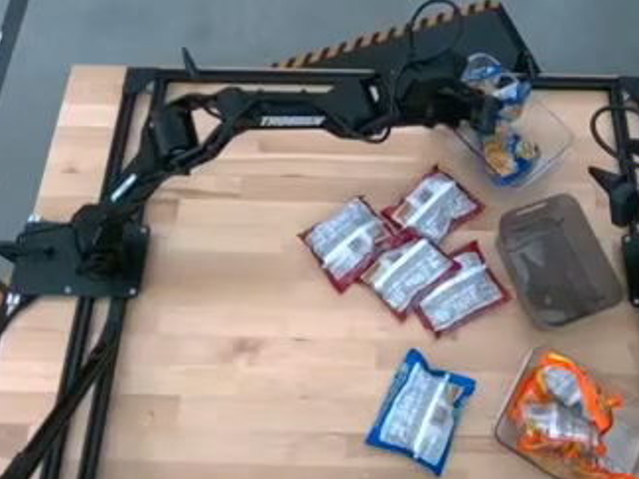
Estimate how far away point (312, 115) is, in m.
0.820
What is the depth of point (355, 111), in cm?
85.0
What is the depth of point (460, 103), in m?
0.936
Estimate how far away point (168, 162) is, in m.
0.768
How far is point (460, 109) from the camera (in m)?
0.938
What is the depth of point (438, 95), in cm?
92.3
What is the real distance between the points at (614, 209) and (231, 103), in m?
0.502
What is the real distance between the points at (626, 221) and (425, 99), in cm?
30.9
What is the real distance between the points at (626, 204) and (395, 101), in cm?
32.8
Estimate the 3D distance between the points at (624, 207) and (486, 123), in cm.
21.7
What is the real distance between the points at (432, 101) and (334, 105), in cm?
15.7
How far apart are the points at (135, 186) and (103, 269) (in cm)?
20.9
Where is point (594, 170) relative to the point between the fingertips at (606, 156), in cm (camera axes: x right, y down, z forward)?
-2.7, 2.0, -2.7
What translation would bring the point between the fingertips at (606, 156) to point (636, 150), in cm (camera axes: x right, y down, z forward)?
4.2, -0.9, -0.1
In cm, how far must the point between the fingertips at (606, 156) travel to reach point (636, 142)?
4.4
